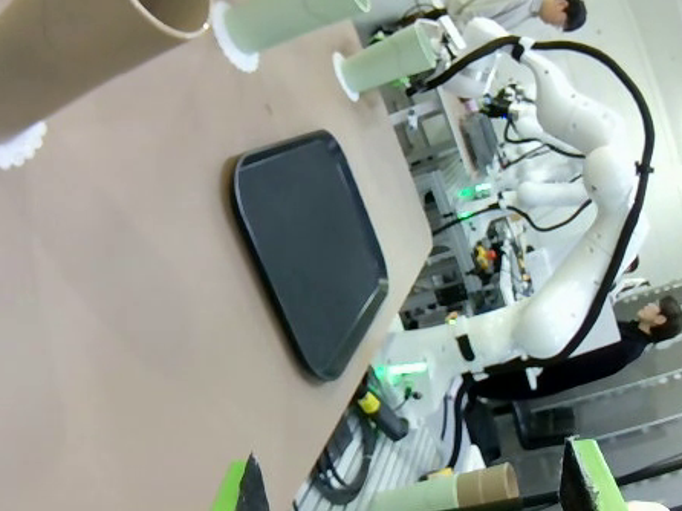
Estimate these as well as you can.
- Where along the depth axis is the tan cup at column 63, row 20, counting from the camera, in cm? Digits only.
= 22
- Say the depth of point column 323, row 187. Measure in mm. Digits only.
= 747
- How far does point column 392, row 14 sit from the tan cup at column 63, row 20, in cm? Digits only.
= 416
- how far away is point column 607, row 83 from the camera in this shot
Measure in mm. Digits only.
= 4549
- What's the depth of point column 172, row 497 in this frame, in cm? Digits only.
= 36
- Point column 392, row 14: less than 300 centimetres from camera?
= no
